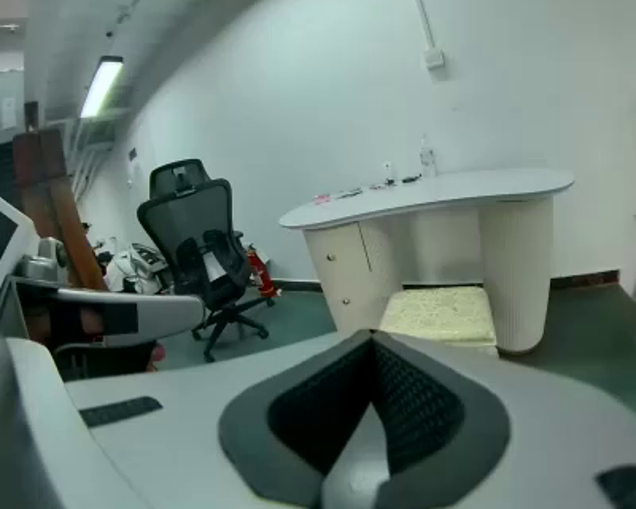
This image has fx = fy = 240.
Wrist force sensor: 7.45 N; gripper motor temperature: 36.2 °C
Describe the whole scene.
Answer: A pale desk with a curved top stands against a plain wall, with a yellowish padded seat in front of it and a few small items on top. A black office chair on wheels stands to the left, near a red object on the dark green floor. Pale grey and black equipment fills the foreground, and a ceiling light is lit at the upper left.
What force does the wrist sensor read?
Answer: 7.45 N
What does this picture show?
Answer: It shows a room with a curved-top desk, a padded seat and a black office chair, seen past pale grey and black equipment close to the camera.
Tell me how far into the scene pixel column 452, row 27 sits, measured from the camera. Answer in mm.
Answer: 697mm.
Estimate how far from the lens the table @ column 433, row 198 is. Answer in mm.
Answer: 718mm.
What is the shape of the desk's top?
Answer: Curved, with rounded ends
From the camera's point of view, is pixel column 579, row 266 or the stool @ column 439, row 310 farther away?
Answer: Pixel column 579, row 266.
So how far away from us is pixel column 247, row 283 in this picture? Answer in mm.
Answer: 1545mm.
